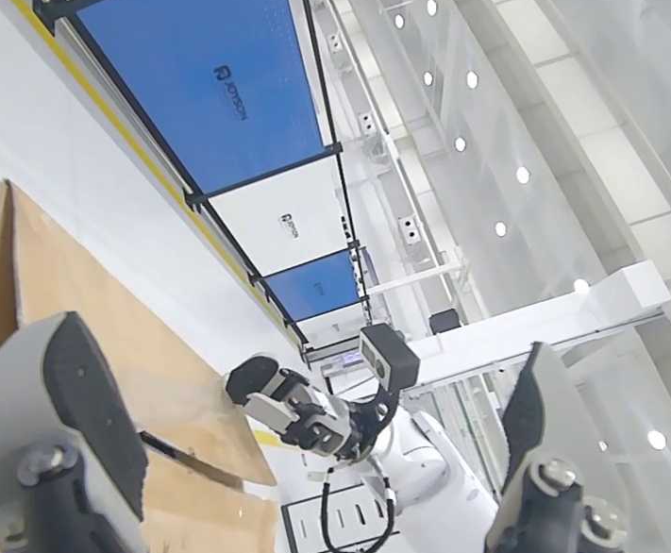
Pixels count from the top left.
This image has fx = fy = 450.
Query: Which is closer to the camera if you compare pixel column 268, row 244 and pixel column 93, row 43?
Result: Pixel column 93, row 43
Query: Which is farther from the spot the photo was taken from, pixel column 283, row 126 or pixel column 260, row 264?
Result: Pixel column 260, row 264
Query: Estimate the real-world distance between pixel column 268, row 244 and pixel column 266, row 25. Give it in m.
Result: 1.9 meters
Query: how far away is pixel column 283, row 126 from pixel column 143, row 159
Give it in m.
Result: 0.9 meters
Query: Can you tell how far pixel column 143, row 159 is from the camera (m)?
Result: 2.7 meters
Query: Give the depth of pixel column 577, row 1 relative to the camera. Give it in m.
Result: 5.5 meters
Query: distance camera pixel column 266, row 25
Give it in m.
Result: 2.3 meters
